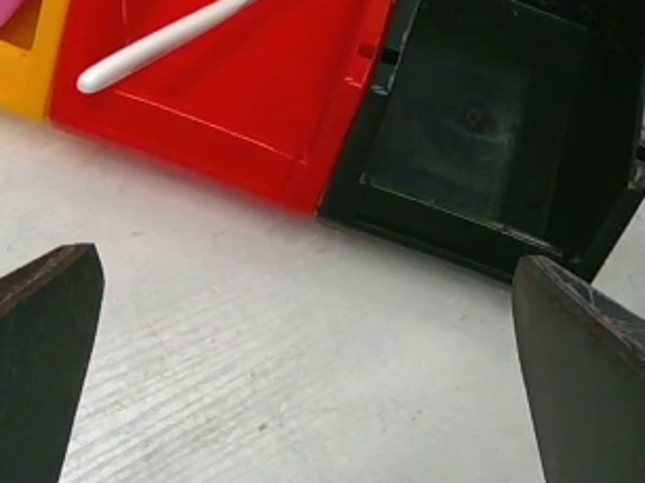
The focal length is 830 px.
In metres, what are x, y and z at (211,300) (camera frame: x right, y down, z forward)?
(-0.048, 0.025, 0.367)

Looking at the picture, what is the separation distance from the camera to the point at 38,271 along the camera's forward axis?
0.428 ft

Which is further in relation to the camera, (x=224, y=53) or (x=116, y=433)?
(x=224, y=53)

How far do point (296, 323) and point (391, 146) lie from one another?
0.099 metres

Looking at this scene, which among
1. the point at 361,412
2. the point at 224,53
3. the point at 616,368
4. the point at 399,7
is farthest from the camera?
the point at 224,53

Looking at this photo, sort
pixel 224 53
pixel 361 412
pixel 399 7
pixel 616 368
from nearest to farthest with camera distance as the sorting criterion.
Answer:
pixel 616 368 < pixel 399 7 < pixel 361 412 < pixel 224 53

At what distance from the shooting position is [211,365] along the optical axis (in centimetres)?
35.9

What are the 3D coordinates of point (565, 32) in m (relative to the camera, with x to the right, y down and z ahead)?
(0.132, -0.113, 0.440)

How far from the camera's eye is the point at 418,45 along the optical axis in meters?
0.422

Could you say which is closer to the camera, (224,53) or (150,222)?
(150,222)

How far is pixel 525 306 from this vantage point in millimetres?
141

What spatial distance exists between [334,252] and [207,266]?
5.8 cm

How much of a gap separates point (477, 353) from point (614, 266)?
0.281 ft

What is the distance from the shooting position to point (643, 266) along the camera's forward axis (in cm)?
40.7

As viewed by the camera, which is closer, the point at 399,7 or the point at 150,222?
the point at 399,7

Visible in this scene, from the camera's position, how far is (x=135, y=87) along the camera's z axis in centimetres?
34.7

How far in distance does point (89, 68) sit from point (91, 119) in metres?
0.026

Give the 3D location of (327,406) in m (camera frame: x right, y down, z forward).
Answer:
(0.002, 0.070, 0.362)

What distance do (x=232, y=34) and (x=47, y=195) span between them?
0.387ft

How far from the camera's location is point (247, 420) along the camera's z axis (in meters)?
0.355

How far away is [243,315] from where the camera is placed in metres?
0.368

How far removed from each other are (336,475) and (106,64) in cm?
19.4

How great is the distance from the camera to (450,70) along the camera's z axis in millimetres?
420
